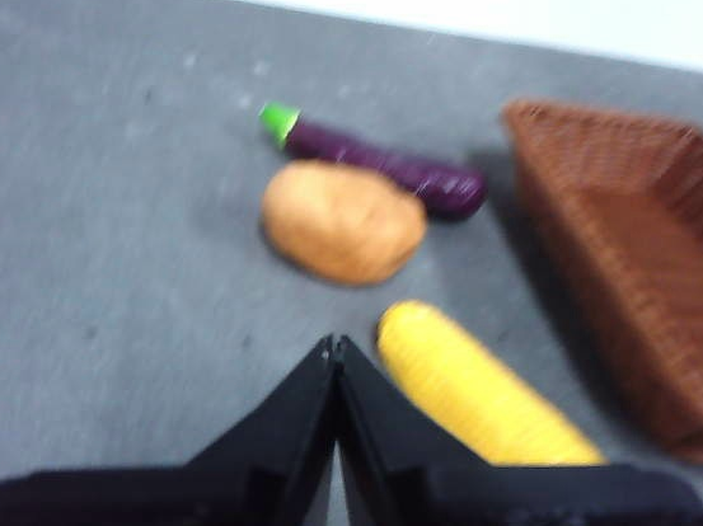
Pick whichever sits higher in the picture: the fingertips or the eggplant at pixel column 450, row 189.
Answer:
the eggplant at pixel column 450, row 189
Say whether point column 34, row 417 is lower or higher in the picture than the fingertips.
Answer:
lower
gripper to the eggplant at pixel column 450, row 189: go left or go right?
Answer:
right
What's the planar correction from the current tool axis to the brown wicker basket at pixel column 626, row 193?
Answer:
right 24.7 cm, down 6.5 cm
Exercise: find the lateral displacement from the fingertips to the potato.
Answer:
right 0.5 cm
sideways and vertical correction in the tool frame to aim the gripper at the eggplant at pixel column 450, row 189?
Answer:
right 7.8 cm, down 3.4 cm
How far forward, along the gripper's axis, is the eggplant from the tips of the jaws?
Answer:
26.1 cm
